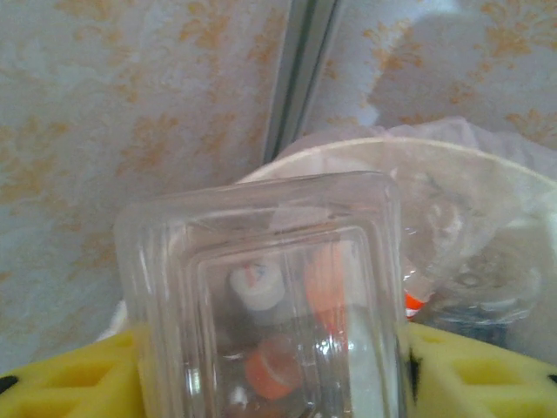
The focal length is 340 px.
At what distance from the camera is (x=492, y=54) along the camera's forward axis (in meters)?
0.26

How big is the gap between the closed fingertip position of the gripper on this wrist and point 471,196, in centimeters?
12.7

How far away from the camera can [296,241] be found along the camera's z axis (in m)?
0.07

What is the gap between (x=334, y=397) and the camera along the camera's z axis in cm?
6.9

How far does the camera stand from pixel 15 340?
238 mm

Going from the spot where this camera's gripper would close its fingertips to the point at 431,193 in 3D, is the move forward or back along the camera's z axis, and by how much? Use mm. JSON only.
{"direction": "forward", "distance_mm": 76}

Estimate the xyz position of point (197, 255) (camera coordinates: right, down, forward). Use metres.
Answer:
(-0.015, 0.009, 0.069)

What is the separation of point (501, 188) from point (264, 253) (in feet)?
0.47

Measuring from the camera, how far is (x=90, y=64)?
15.7 cm

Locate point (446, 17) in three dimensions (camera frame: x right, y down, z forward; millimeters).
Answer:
(132, -146, 258)

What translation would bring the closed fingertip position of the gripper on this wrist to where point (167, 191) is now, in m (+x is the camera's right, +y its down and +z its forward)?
(-0.096, -0.051, 0.209)

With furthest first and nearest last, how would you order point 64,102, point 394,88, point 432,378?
point 394,88 → point 64,102 → point 432,378

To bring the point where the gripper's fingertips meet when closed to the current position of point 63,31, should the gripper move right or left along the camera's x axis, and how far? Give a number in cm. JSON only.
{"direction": "left", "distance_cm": 8.6}

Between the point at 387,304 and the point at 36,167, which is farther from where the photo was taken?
the point at 36,167

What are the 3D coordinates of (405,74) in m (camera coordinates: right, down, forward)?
(0.120, -0.125, 0.313)

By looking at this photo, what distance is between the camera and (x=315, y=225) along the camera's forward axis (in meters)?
0.07

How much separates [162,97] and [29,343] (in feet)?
0.69

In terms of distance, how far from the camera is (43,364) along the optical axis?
0.07m

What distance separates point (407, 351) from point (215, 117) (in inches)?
10.32

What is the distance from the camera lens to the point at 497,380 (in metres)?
0.07

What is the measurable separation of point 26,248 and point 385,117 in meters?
0.33

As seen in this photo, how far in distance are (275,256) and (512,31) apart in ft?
0.90

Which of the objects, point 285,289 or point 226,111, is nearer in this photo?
point 285,289

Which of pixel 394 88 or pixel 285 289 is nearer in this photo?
pixel 285 289

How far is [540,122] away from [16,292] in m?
0.40

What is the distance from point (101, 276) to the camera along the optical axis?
29.1cm

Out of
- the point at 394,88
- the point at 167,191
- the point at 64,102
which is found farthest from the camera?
the point at 394,88
